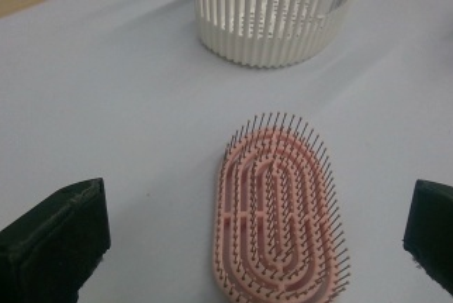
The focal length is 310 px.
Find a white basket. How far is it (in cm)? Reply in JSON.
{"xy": [265, 33], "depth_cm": 23.4}
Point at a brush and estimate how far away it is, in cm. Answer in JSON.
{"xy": [280, 250], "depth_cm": 17.2}
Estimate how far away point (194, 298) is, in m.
0.168
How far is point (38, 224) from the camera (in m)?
0.063
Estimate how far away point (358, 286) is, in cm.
17.6
